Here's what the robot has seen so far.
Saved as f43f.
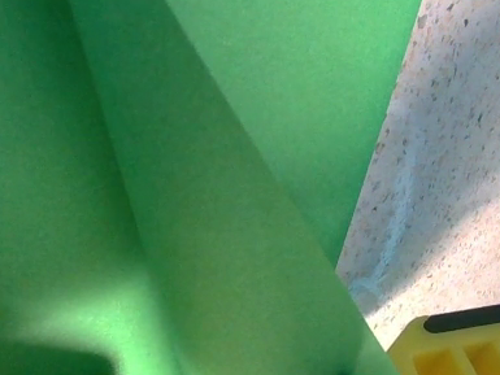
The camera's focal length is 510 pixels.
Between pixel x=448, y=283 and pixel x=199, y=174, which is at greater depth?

pixel x=448, y=283

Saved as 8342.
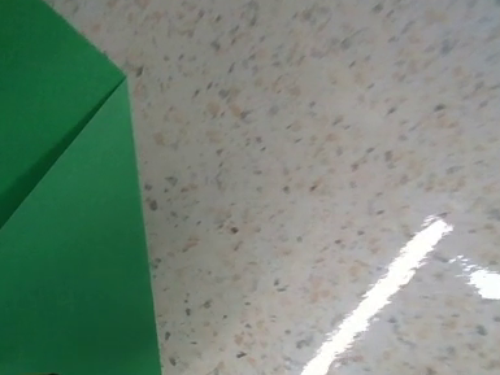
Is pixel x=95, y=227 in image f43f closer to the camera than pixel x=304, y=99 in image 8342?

Yes

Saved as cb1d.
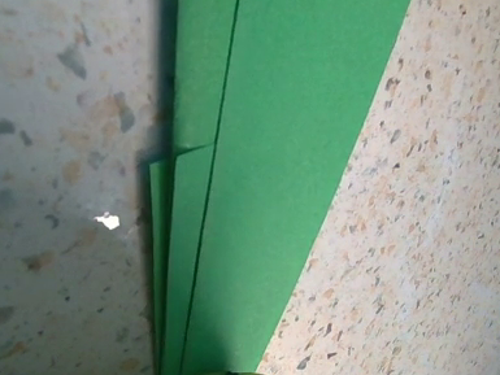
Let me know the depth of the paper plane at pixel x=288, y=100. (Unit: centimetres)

7.6

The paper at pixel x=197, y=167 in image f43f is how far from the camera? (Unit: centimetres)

7.4

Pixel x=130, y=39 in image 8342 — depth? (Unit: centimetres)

16.2

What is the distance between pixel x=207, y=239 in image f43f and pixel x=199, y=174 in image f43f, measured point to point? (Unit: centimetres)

1.1

